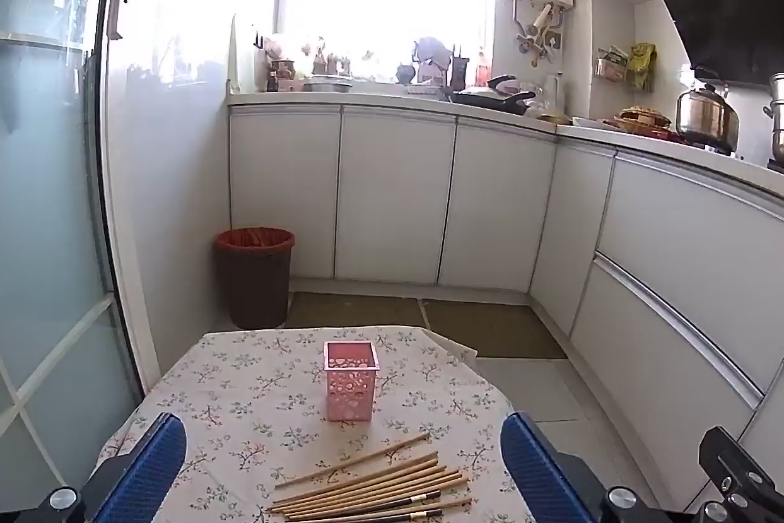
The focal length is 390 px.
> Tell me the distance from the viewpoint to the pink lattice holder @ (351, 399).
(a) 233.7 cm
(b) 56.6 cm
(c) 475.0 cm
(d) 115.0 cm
b
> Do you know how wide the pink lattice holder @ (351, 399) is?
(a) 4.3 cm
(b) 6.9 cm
b
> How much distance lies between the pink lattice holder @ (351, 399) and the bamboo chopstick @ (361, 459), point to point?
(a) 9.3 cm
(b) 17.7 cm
a
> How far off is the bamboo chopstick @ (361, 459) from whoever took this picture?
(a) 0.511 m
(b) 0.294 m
a
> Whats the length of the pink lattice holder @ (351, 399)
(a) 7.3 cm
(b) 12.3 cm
b
